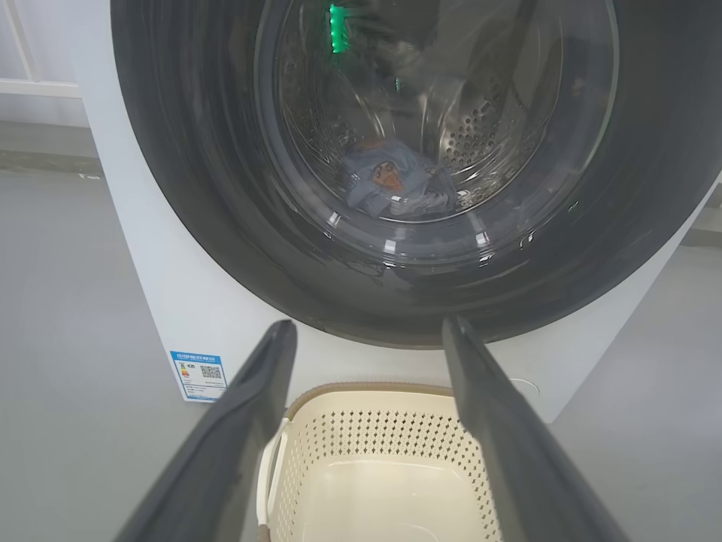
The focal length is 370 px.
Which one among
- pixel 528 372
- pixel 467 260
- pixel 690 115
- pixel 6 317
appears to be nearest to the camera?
pixel 690 115

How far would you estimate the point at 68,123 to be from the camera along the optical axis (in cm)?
108.1

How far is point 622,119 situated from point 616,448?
21.44 inches

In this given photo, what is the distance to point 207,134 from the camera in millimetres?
305

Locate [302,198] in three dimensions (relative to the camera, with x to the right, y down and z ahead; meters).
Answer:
(-0.058, -0.073, 0.374)

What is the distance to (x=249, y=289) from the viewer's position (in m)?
0.380

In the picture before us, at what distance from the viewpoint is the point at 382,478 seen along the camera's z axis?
0.514 metres

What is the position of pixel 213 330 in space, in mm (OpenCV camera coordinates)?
(-178, 72, 462)

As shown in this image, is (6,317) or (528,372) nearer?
(528,372)

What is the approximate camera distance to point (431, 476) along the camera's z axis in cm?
51.8

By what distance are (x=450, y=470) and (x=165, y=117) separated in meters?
0.544

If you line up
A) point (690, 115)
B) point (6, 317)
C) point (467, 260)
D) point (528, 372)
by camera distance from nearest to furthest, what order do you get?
1. point (690, 115)
2. point (467, 260)
3. point (528, 372)
4. point (6, 317)

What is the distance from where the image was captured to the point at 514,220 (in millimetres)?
369

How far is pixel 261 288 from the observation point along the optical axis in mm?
375

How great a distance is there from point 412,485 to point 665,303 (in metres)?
0.853

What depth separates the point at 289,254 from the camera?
0.358 meters

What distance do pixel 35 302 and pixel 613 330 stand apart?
94.5cm

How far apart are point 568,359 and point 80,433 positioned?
67.2 centimetres

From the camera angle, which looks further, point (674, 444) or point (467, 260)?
point (674, 444)

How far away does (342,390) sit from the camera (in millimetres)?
467

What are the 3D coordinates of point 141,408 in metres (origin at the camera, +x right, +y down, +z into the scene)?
(-0.324, 0.203, 0.559)

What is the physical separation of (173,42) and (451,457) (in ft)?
1.867

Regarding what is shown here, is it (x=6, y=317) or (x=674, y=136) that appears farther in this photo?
(x=6, y=317)
